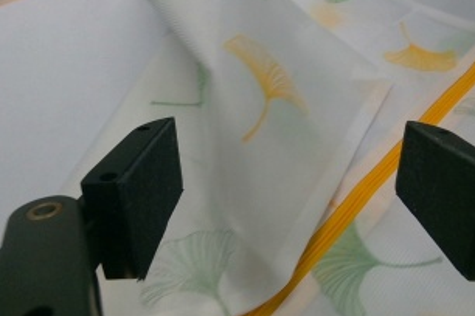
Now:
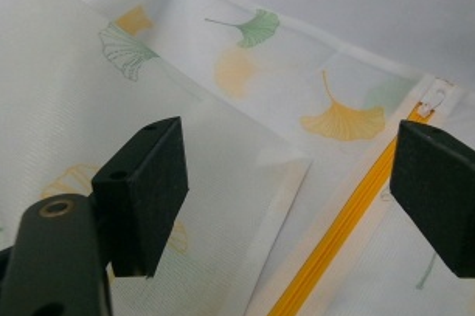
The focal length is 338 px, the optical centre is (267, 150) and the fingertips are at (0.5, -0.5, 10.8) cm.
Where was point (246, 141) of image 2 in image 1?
[339, 63]
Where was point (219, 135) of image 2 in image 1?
[319, 55]
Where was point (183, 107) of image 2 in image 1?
[295, 29]
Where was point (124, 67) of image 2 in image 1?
out of view
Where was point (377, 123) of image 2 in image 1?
[449, 62]
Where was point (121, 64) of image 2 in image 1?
out of view
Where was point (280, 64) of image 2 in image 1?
[363, 16]
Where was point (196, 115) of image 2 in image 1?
[301, 37]
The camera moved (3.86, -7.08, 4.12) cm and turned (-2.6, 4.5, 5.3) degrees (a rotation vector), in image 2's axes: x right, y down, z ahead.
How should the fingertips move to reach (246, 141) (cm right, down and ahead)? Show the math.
Match in image 1: (339, 63)
Lens distortion: small
With the camera's turn undone = (339, 63) rotated by (2.6, -4.5, -5.3) degrees = (303, 43)
Shift in y = 43 - 141 = -98 px
Pixels from centre = 43 - 150 = -107 px
Depth = (focal length * move down - pixels from centre * move ahead) / shift = (338 * (-7.08) - (-107) * 4.12) / (-98) = (-2393.04 - (-440.84)) / (-98) = -1952.2 / (-98) = 19.9 cm
Right of the camera = (x - centre x) * depth / focal length = (246 - 267) * 19.9 / 338 = -1.2 cm
Down from the camera = (y - centre y) * depth / focal length = (141 - 150) * 19.9 / 338 = -0.5 cm
Offset = (right, down, depth) - fingertips = (-1.2, -0.5, 19.9) - (0.5, -0.5, 10.8) = (-1.7, 0.0, 9.1) cm
Is that point where the fingertips would close? no
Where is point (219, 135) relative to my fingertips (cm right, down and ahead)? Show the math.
Match in image 1: (319, 55)
Lens distortion: small
With the camera's turn undone = (319, 55) rotated by (2.6, -4.5, -5.3) degrees = (283, 36)
Shift in y = 36 - 135 = -99 px
Pixels from centre = 36 - 150 = -114 px
Depth = (focal length * move down - pixels from centre * move ahead) / shift = (338 * (-7.08) - (-114) * 4.12) / (-99) = (-2393.04 - (-469.68)) / (-99) = -1923.36 / (-99) = 19.4 cm
Right of the camera = (x - centre x) * depth / focal length = (219 - 267) * 19.4 / 338 = -2.8 cm
Down from the camera = (y - centre y) * depth / focal length = (135 - 150) * 19.4 / 338 = -0.9 cm
Offset = (right, down, depth) - fingertips = (-2.8, -0.9, 19.4) - (0.5, -0.5, 10.8) = (-3.3, -0.4, 8.6) cm
Is that point where the fingertips would close? no
